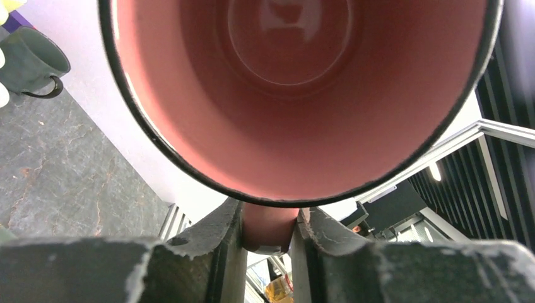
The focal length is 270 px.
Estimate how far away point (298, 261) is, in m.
0.094
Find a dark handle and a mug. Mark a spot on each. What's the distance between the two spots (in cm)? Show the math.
Dark handle: at (58, 84), depth ~ 47.9 cm
Mug: at (38, 63), depth ~ 45.5 cm
Difference across the image ~ 3.4 cm
Depth difference = 47.9 - 45.5 = 2.4 cm
Straight-line distance = sqrt(difference across the image**2 + depth difference**2) = sqrt(3.4**2 + 2.4**2) = 4.2 cm
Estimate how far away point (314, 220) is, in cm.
9.1
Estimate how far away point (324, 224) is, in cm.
8.7
